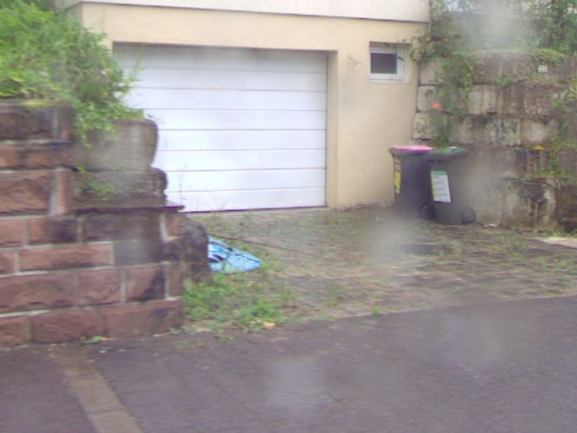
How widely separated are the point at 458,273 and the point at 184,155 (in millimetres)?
4400

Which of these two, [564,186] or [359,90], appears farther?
[359,90]

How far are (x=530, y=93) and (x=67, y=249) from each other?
23.1 ft

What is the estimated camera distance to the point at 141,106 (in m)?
10.3

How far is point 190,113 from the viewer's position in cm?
1061

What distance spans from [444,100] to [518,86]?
4.44 ft

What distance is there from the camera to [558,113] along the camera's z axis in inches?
411

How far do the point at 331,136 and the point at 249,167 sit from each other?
1.26m

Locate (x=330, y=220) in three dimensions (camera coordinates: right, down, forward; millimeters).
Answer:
(535, 30, 10982)

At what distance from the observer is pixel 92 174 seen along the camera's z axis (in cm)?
570

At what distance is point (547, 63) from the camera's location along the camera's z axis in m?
10.8

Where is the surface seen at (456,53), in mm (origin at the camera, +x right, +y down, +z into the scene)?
(2211, -2073, 10847)

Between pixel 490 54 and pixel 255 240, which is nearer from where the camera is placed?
pixel 255 240

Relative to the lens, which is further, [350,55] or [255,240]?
[350,55]

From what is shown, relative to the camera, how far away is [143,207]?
5885 millimetres

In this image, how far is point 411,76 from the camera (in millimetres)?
11899

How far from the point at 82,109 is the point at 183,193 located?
4.95m

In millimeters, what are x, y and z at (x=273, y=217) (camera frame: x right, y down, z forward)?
(-220, 7, 11212)

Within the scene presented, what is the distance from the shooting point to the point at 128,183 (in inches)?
230

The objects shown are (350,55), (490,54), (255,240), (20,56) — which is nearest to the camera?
(20,56)

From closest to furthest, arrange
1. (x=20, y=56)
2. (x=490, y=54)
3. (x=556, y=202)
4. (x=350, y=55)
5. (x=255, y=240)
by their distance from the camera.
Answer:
(x=20, y=56) < (x=255, y=240) < (x=556, y=202) < (x=490, y=54) < (x=350, y=55)

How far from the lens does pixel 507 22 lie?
11.1 metres

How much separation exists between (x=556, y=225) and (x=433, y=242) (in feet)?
5.43
